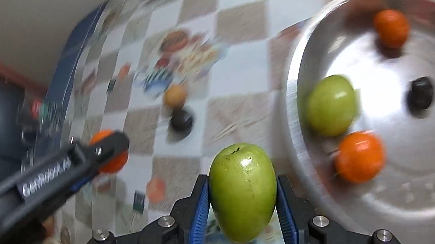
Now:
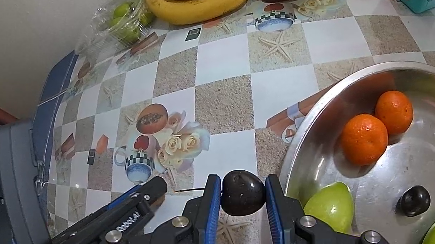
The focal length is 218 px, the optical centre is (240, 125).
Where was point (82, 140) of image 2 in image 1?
[104, 74]
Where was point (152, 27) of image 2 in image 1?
out of view
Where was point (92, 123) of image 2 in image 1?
[115, 57]
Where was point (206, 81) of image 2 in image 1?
[227, 7]
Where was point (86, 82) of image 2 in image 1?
[111, 26]
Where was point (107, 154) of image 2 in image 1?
[127, 79]
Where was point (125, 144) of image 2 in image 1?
[147, 66]
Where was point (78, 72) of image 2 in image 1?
[103, 20]
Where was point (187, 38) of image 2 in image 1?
out of view
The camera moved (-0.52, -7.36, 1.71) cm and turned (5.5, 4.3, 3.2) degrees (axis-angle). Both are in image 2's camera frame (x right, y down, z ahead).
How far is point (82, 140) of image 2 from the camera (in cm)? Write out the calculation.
In image 1: (104, 74)
Lens distortion: too large to triangulate
Depth by eye ≈ 29.8 cm
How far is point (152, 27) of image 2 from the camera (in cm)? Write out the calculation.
In image 1: out of view, so can't triangulate
Depth by eye ≈ 33.2 cm
